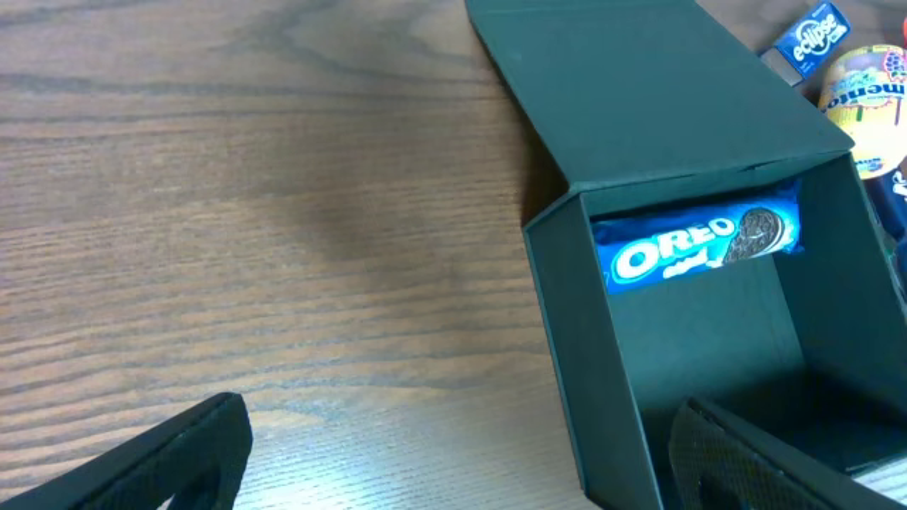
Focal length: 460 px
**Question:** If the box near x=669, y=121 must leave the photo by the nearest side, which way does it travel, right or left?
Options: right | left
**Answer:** right

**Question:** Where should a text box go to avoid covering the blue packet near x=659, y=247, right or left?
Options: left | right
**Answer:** left

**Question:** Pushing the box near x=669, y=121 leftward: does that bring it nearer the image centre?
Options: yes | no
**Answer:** yes

